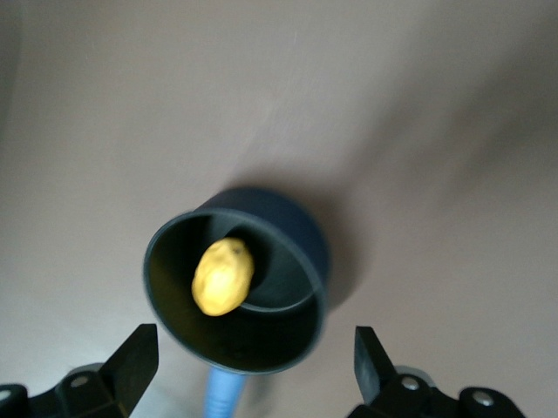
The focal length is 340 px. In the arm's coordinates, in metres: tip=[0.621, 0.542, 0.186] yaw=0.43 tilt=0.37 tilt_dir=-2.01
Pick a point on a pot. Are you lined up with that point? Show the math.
Pot: at (297, 235)
Spot straight below the gripper: (303, 244)
Error right in the image ≈ -0.008 m
Error up in the image ≈ -0.002 m
Image right, in the arm's axes = (cos(yaw), sin(yaw)) = (cos(0.43), sin(0.43)) = (0.909, 0.417)
Image up, in the arm's axes = (-sin(yaw), cos(yaw)) = (-0.417, 0.909)
Move = error right × image right + error up × image up = -0.008 × (0.909, 0.417) + (-0.002) × (-0.417, 0.909) = (-0.006, -0.005) m
Target = tip + move = (0.621, 0.542) + (-0.006, -0.005) = (0.615, 0.537) m
Distance to move = √((-0.006)² + (-0.005)²) = 0.008 m
Lined up (within 0.02 m)? 0.008 < 0.02, so yes
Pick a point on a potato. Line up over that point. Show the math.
Potato: at (222, 276)
Spot straight below the gripper: (303, 244)
Error right in the image ≈ -0.084 m
Error up in the image ≈ -0.059 m
Image right, in the arm's axes = (cos(yaw), sin(yaw)) = (cos(0.43), sin(0.43)) = (0.909, 0.417)
Image up, in the arm's axes = (-sin(yaw), cos(yaw)) = (-0.417, 0.909)
Move = error right × image right + error up × image up = -0.084 × (0.909, 0.417) + (-0.059) × (-0.417, 0.909) = (-0.052, -0.089) m
Target = tip + move = (0.621, 0.542) + (-0.052, -0.089) = (0.569, 0.453) m
Distance to move = √((-0.052)² + (-0.089)²) = 0.103 m
Lined up before the move (within 0.02 m)? 0.103 ≥ 0.02, so no
